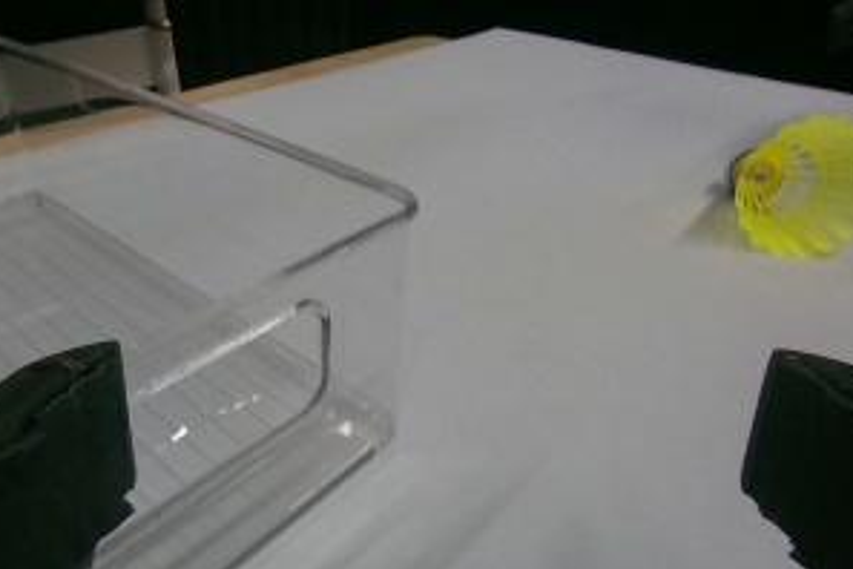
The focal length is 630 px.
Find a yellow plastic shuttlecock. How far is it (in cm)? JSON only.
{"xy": [811, 179], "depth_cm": 29.8}
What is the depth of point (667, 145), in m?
0.416
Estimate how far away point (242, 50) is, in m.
1.087
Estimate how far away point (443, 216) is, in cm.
32.0
